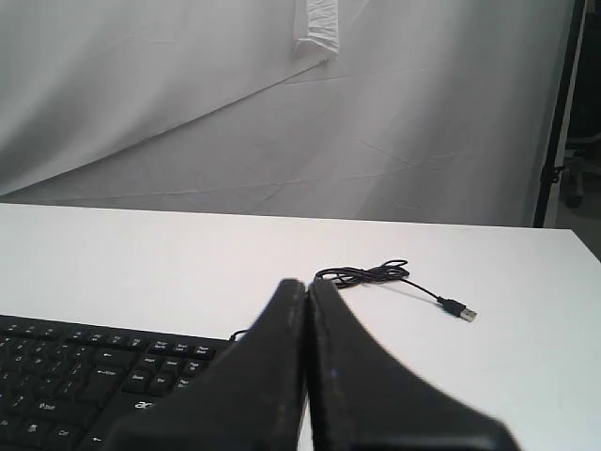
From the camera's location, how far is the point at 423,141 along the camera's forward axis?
1154 millimetres

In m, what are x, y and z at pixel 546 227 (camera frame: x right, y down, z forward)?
(0.628, 0.055, 1.190)

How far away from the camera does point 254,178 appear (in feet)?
4.14

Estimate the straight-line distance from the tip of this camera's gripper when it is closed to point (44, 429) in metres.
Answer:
0.29

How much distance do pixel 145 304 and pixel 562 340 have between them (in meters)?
0.42

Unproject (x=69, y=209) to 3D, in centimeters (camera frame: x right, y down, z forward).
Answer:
(-36.8, 0.4, 74.8)

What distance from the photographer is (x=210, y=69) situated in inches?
45.47

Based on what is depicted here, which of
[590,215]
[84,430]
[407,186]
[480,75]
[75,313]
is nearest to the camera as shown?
[84,430]

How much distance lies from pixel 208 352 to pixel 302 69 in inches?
34.35

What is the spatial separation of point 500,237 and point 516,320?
0.20m

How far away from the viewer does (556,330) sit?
453 mm

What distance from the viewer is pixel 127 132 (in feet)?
4.01

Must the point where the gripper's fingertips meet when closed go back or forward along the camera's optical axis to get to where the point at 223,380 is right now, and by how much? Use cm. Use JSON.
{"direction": "back", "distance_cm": 5.1}

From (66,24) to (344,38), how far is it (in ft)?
2.22

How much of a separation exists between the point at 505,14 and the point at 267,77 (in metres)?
0.55

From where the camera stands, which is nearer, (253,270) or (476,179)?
(253,270)

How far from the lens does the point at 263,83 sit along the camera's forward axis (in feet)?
3.79

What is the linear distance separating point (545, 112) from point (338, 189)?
1.683 feet

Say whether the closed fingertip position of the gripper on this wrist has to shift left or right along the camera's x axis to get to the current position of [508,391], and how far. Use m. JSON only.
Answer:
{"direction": "right", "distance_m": 0.170}

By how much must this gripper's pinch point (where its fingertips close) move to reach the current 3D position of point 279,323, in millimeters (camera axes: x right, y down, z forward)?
(-6, -11, -30)

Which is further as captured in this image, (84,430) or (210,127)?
(210,127)

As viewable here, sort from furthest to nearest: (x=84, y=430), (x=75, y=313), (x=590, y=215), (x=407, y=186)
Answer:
(x=590, y=215), (x=407, y=186), (x=75, y=313), (x=84, y=430)

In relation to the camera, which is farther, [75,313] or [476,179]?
[476,179]

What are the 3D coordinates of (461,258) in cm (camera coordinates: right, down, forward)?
(20.4, 6.6, 58.7)

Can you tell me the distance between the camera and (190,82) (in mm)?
1171

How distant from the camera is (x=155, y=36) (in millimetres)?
1138

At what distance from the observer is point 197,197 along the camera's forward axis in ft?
4.28
